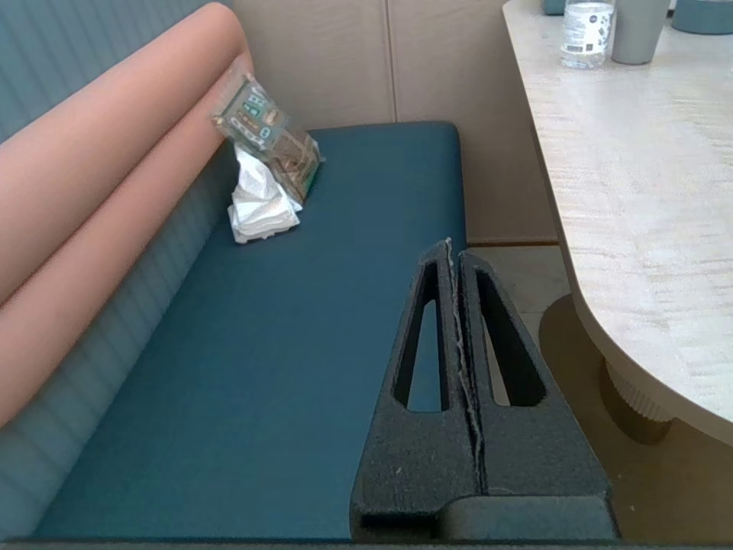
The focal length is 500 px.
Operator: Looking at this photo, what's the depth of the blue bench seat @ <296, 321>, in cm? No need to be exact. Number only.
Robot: 86
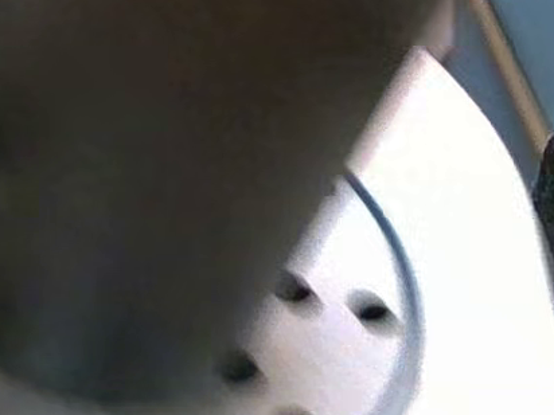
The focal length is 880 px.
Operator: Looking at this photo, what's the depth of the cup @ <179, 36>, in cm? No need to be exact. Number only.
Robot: 10
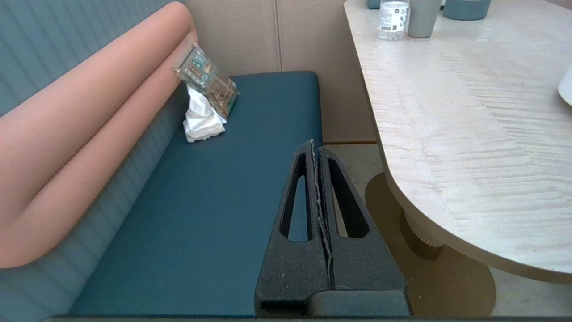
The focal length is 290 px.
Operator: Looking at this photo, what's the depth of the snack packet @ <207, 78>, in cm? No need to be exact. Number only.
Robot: 110
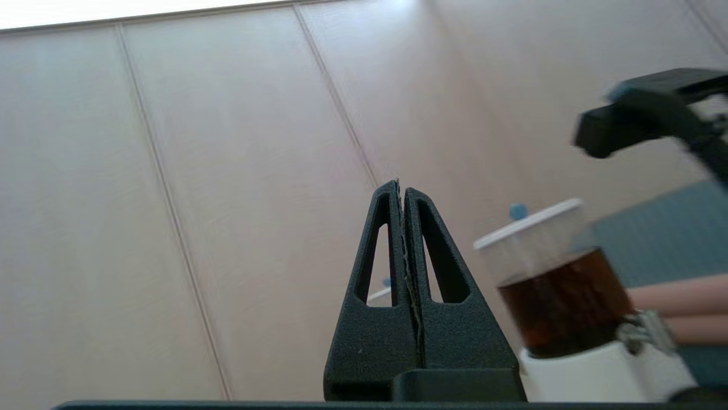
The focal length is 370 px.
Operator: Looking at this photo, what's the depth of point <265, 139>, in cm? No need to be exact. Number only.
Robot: 112
